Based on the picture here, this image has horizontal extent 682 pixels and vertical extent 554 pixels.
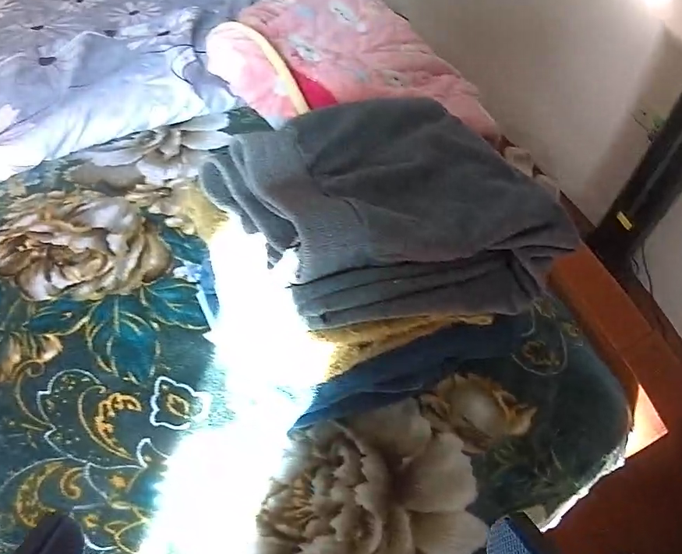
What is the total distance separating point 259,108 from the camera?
2.110ft

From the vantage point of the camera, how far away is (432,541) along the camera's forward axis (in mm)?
355

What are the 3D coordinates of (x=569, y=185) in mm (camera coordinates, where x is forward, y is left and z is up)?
(1674, -874, 386)

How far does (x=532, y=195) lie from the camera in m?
0.354

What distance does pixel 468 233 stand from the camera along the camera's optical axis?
1.043ft

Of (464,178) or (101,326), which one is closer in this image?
(464,178)

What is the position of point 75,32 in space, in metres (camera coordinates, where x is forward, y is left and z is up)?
(0.841, 0.548, 0.581)

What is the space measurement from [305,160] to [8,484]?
1.168 ft

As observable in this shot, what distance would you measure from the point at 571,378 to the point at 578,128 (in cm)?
138.7

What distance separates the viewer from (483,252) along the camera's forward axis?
13.64 inches

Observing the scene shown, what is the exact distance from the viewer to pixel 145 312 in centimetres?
44.2

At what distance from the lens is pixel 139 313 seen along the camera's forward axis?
440 mm

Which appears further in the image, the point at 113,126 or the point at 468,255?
the point at 113,126

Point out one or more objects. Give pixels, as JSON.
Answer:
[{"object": "sunlit band", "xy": [224, 467]}]

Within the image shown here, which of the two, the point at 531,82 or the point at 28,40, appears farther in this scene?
the point at 531,82

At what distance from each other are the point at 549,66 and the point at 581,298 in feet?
4.445

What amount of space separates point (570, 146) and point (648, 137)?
330mm

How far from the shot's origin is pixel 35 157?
0.542 m
